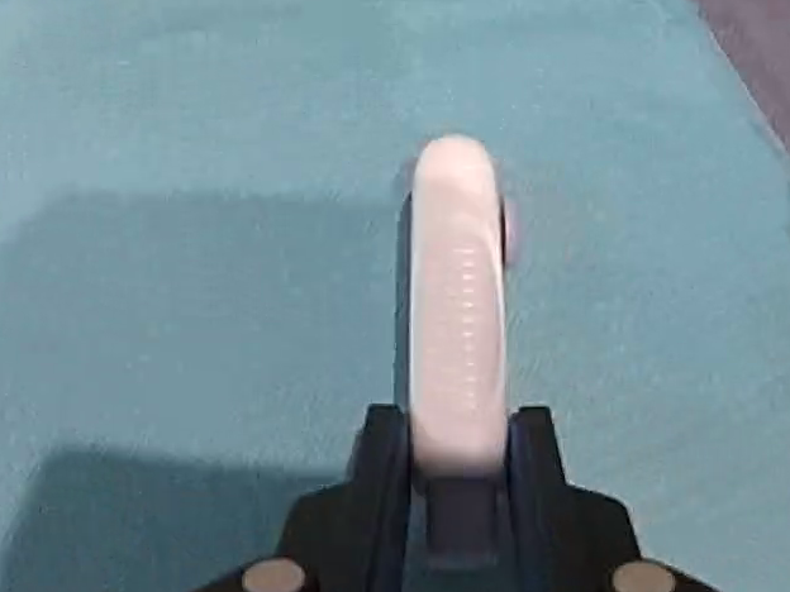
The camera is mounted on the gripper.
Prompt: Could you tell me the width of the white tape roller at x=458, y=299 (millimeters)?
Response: Maybe 17 mm.

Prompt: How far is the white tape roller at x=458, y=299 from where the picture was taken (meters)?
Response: Around 0.129 m.

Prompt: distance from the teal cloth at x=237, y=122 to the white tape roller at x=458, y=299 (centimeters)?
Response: Best guess: 7.2 cm.

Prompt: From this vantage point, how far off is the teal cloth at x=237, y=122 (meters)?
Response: Estimated at 0.166 m.

